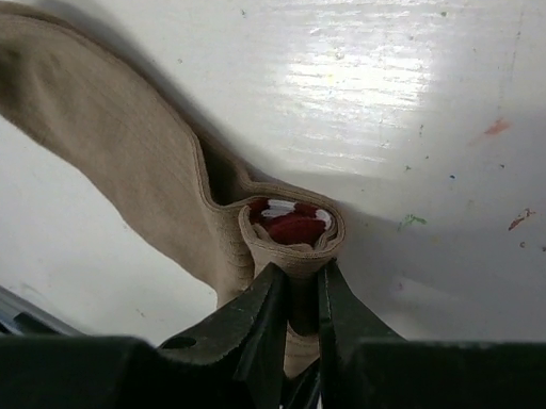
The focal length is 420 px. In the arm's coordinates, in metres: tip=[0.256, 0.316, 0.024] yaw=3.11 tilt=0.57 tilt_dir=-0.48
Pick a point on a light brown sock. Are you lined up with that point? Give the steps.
Light brown sock: pixel (188, 195)
Spot straight below the gripper: (323, 244)
Error right in the picture ≈ -0.060 m
Error up in the picture ≈ 0.007 m
Picture right, in the arm's axes = (cos(yaw), sin(yaw)) = (cos(3.11), sin(3.11)) = (-1.000, 0.032)
Picture up, in the arm's axes = (-sin(yaw), cos(yaw)) = (-0.032, -1.000)
Move = error right * picture right + error up * picture up = -0.060 * (-1.000, 0.032) + 0.007 * (-0.032, -1.000) = (0.060, -0.009) m
Target = tip + move = (0.256, 0.316) + (0.060, -0.009) = (0.316, 0.307) m
Length of the move = sqrt(0.060^2 + (-0.009)^2) = 0.061 m
Lined up (within 0.02 m)? 0.061 >= 0.02, so no
